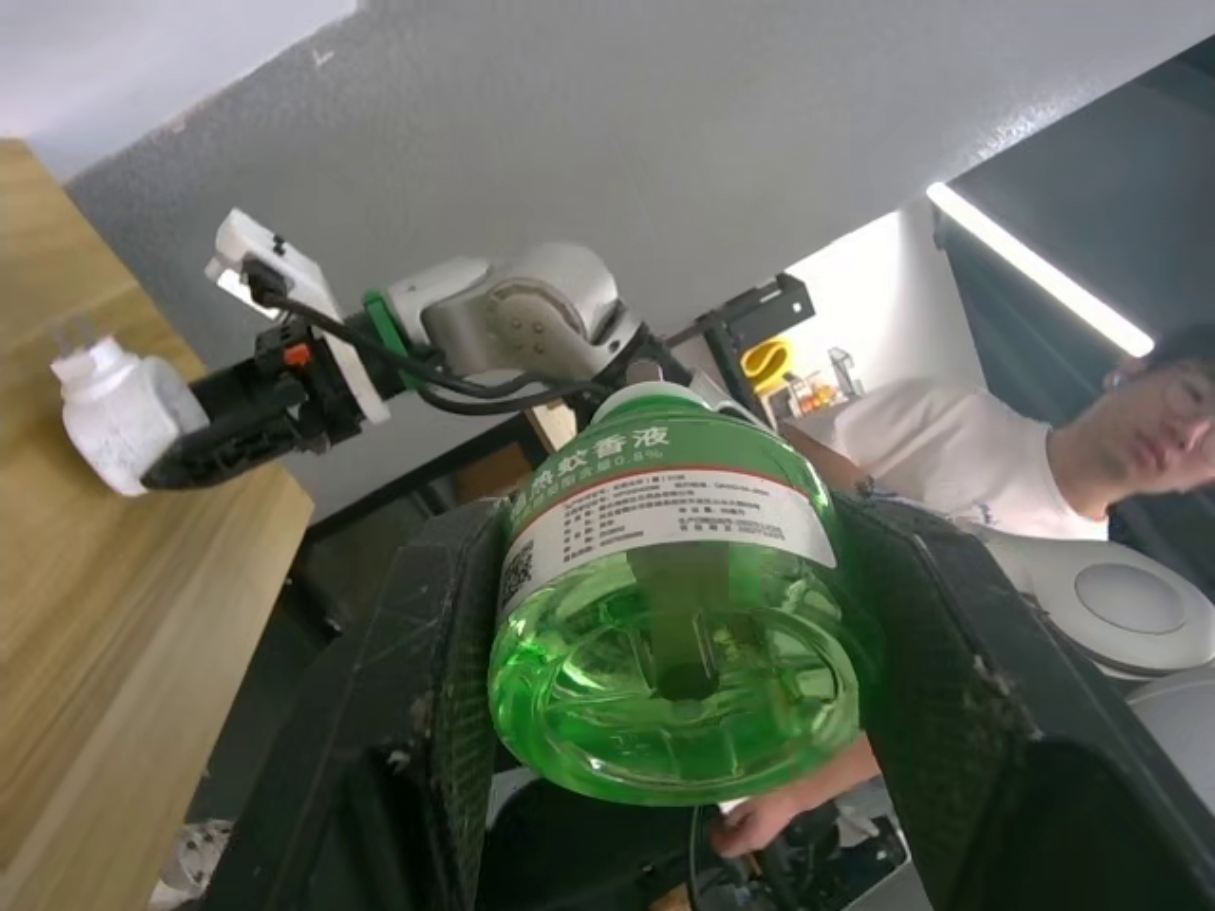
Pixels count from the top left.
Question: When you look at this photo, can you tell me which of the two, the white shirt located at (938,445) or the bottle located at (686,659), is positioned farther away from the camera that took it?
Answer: The white shirt

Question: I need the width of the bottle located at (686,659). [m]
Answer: 0.038 metres

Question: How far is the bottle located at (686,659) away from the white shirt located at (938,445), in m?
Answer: 0.944 metres

